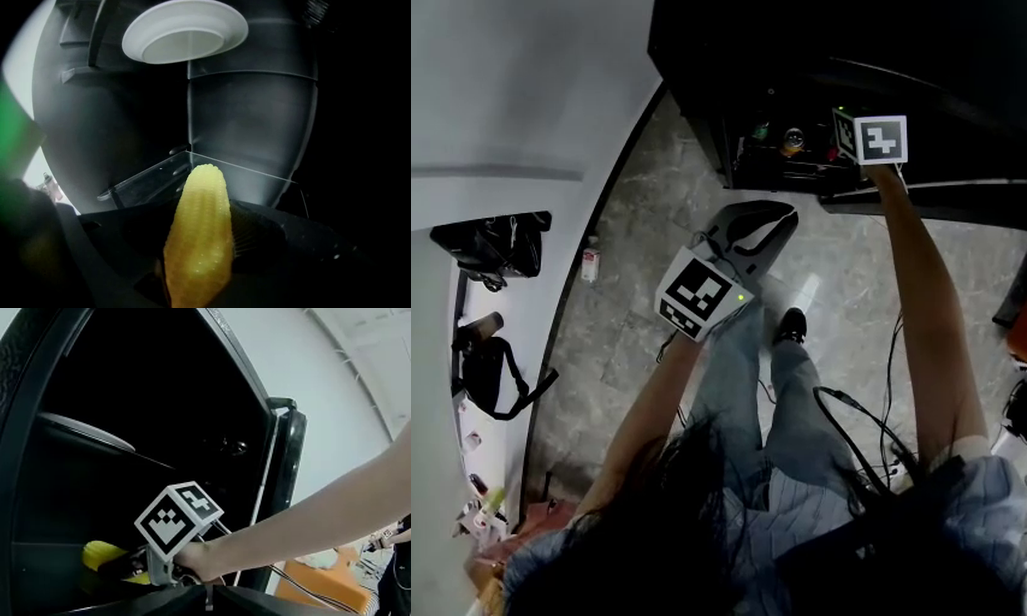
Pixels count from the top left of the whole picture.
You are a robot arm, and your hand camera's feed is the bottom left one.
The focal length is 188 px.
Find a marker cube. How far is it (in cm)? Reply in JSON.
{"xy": [179, 520], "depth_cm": 20.9}
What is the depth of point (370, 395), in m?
2.028
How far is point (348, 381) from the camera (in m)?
1.738
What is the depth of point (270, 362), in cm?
112.5
